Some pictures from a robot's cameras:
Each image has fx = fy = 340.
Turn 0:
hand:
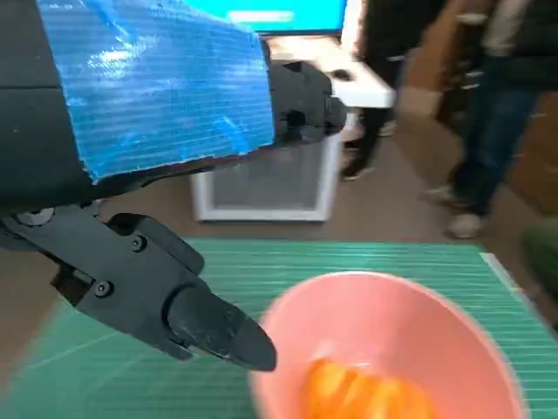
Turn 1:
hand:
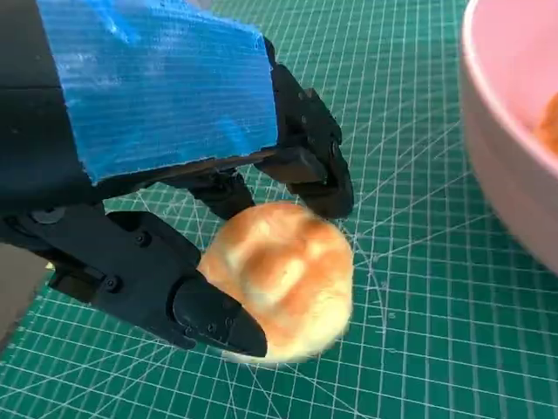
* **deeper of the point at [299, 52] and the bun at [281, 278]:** point at [299, 52]
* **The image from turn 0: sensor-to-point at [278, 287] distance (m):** 0.446
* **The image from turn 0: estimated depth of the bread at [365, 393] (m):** 0.280
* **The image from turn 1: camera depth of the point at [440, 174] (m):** 0.202
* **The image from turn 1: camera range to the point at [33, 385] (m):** 0.185
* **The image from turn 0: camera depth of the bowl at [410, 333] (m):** 0.343
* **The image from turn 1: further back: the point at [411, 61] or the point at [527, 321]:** point at [411, 61]
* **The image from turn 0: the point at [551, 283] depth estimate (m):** 1.083
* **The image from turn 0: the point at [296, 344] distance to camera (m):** 0.309
